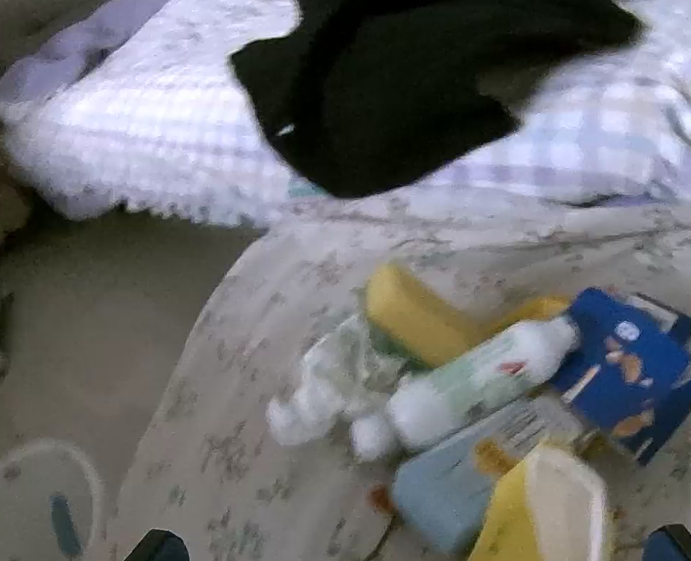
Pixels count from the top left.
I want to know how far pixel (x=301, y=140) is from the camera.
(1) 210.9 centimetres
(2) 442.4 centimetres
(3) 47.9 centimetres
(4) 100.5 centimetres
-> (3)
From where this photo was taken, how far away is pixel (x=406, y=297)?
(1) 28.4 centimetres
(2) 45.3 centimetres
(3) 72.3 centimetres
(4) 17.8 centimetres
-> (1)
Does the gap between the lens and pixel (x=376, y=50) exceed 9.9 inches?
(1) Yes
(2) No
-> (1)
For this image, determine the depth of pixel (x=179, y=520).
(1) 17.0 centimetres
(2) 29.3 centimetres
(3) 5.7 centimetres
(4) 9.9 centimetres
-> (2)
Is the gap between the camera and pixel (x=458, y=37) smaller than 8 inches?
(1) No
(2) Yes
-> (1)
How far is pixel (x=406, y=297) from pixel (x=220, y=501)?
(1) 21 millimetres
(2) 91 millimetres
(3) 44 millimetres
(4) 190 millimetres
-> (4)
